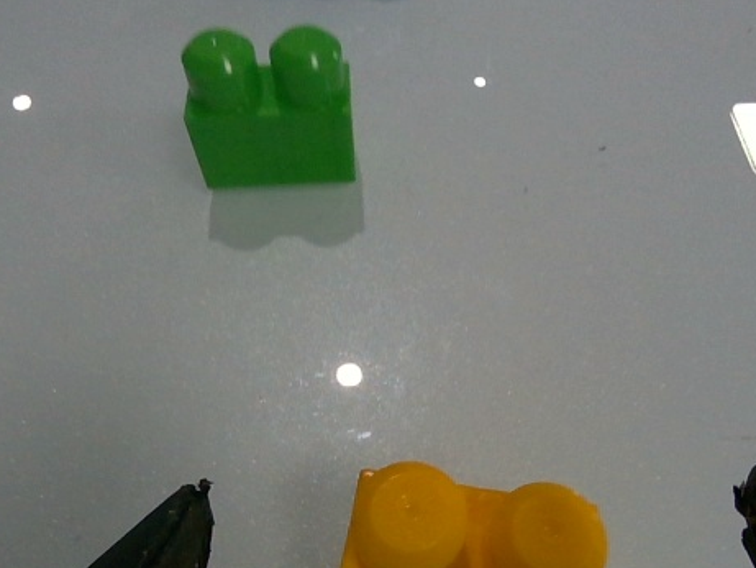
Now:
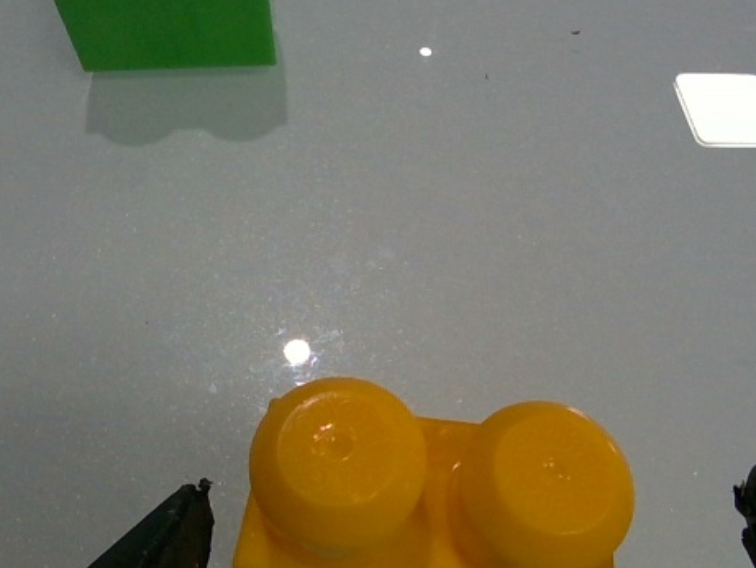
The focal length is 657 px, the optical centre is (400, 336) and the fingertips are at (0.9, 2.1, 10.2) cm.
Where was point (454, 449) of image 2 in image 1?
[489, 509]
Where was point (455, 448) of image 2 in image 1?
[489, 509]
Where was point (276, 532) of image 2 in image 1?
[366, 564]
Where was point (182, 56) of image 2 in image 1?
[284, 177]
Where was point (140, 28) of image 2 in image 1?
[253, 160]
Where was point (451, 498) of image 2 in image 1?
[484, 545]
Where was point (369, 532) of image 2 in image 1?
out of view
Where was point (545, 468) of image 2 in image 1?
[545, 530]
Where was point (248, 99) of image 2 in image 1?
[334, 210]
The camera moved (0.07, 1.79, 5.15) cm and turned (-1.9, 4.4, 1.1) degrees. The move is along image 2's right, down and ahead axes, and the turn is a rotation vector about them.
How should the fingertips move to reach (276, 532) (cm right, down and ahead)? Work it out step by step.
In image 1: (366, 564)
Lens distortion: small
Corrected for the turn = (366, 564) rotated by (1.9, -4.4, -1.1) degrees = (320, 542)
Disparity in x = 320 - 276 = 44 px
Pixels from centre = 320 - 400 = -80 px
Depth = (focal length · move right - pixels from centre · move ahead) / disparity = (657 · 0.07 - (-80) · 5.15) / 44 = (45.99 - (-412)) / 44 = 457.99 / 44 = 10.4 cm
Right of the camera = (x - centre x) · depth / focal length = (276 - 400) · 10.4 / 657 = -2.0 cm
Down from the camera = (y - centre y) · depth / focal length = (532 - 336) · 10.4 / 657 = 3.1 cm
From the fingertips = (right, down, depth) - fingertips = (-2.0, 3.1, 10.4) - (0.9, 2.1, 10.2) = (-2.9, 1.0, 0.2) cm
If I closed now, would that point be between the fingertips? maybe
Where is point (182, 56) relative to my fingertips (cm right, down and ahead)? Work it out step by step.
In image 1: (284, 177)
Lens distortion: small
Corrected for the turn = (284, 177) rotated by (1.9, -4.4, -1.1) degrees = (227, 154)
Disparity in y = 154 - 56 = 98 px
Pixels from centre = 154 - 336 = -182 px
Depth = (focal length · move down - pixels from centre · move ahead) / disparity = (657 · 1.79 - (-182) · 5.15) / 98 = (1176.03 - (-937.3)) / 98 = 2113.33 / 98 = 21.6 cm
Right of the camera = (x - centre x) · depth / focal length = (182 - 400) · 21.6 / 657 = -7.2 cm
Down from the camera = (y - centre y) · depth / focal length = (56 - 336) · 21.6 / 657 = -9.2 cm
From the fingertips = (right, down, depth) - fingertips = (-7.2, -9.2, 21.6) - (0.9, 2.1, 10.2) = (-8.1, -11.3, 11.4) cm
If I closed now, would that point be between the fingertips? no
